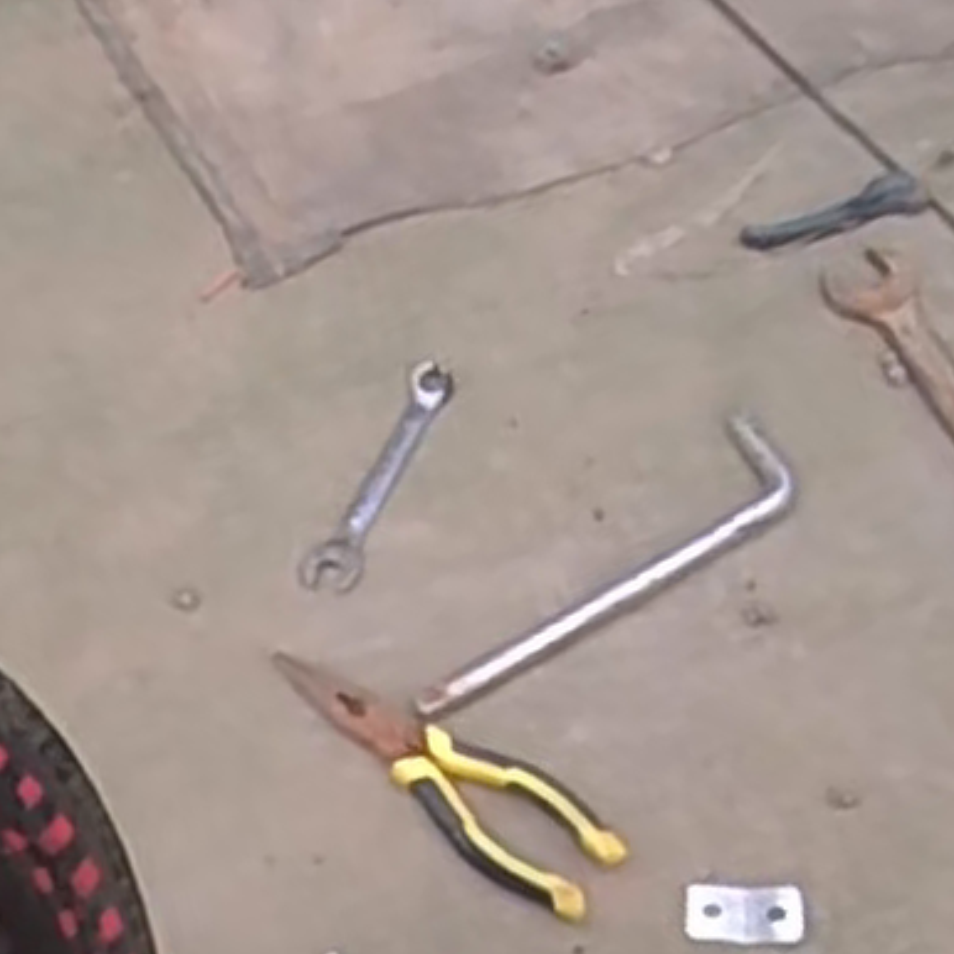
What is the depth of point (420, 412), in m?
0.928
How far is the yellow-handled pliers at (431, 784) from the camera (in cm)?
81.9
